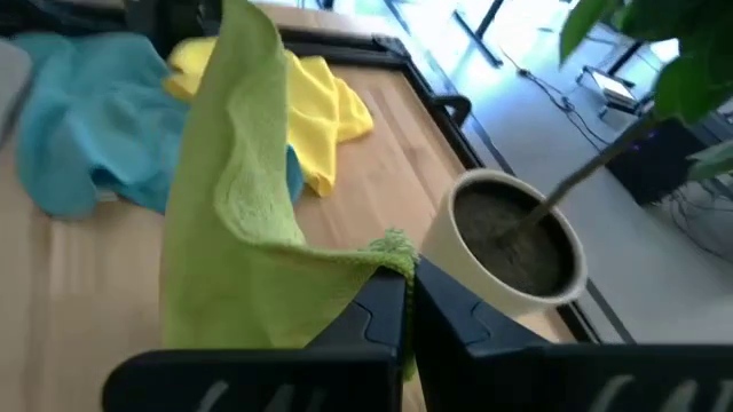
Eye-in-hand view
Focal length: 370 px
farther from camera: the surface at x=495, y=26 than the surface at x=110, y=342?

yes

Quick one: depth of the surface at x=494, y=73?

It's roughly 114.4 inches from the lens.

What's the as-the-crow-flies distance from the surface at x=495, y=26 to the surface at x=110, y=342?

Somewhere around 155.5 inches.

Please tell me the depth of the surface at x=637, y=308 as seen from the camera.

73.8 inches, roughly.

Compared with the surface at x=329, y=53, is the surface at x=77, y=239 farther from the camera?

no

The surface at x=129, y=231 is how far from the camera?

It's roughly 13.5 inches from the lens.

